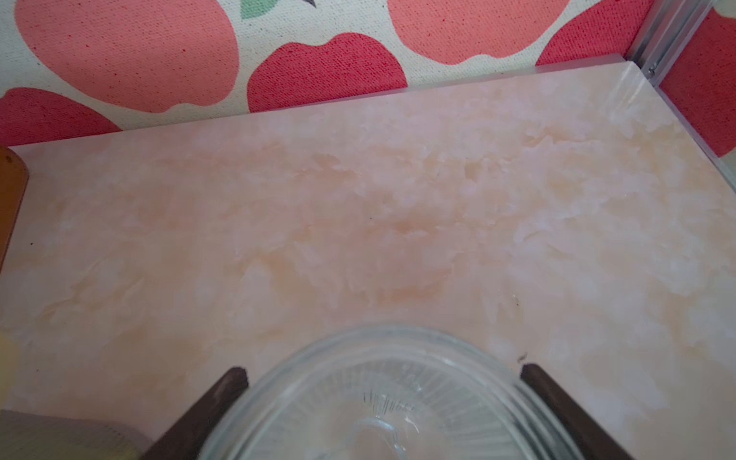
### How far does the camera sit from the spot at (x=175, y=224)?
29.0 centimeters

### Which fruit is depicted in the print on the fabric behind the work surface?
Apple

### Depth check: which is nearer the camera, the spot at (x=569, y=44) or the tabletop at pixel (x=415, y=222)?
the tabletop at pixel (x=415, y=222)

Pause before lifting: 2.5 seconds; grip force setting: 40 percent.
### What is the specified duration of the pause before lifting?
2.5 seconds

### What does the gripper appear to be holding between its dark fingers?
A clear, ribbed container

### Tell me the distance between the spot at (x=110, y=261) and the spot at (x=175, y=224).
5.5 centimeters

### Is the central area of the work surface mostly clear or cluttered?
Mostly clear

### Based on this photo, what's the distance between the tabletop at pixel (x=415, y=222) and the spot at (x=250, y=194)?
15.1 centimeters

